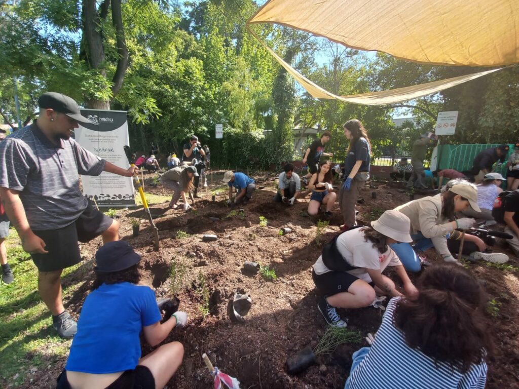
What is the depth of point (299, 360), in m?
1.74
